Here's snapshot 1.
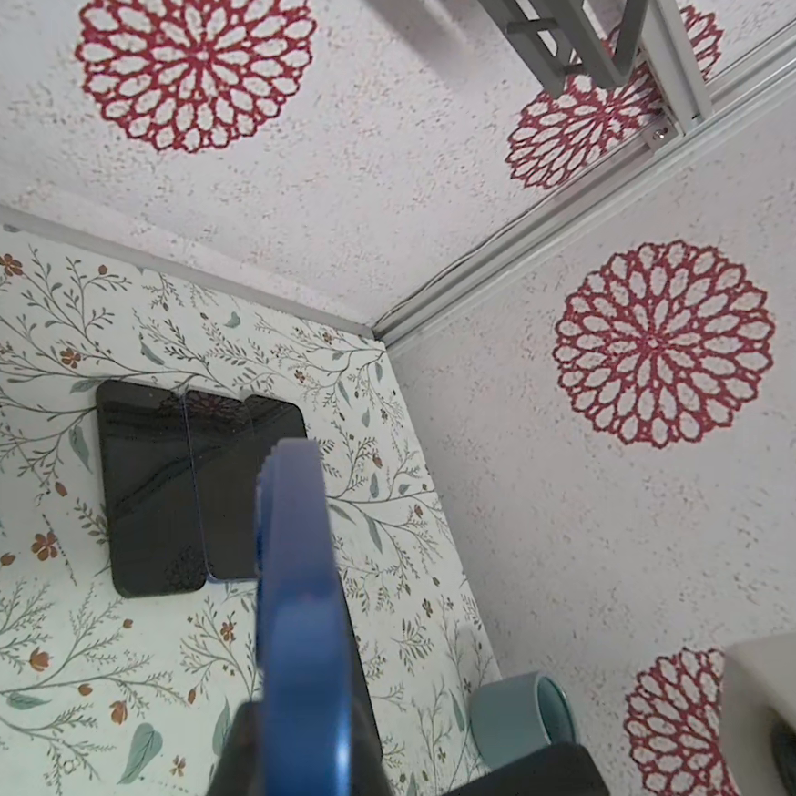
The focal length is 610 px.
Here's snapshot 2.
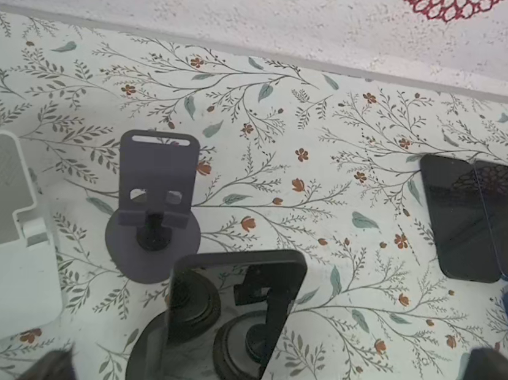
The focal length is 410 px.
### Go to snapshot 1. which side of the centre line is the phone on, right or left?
left

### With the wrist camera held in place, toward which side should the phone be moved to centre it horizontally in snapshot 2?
left

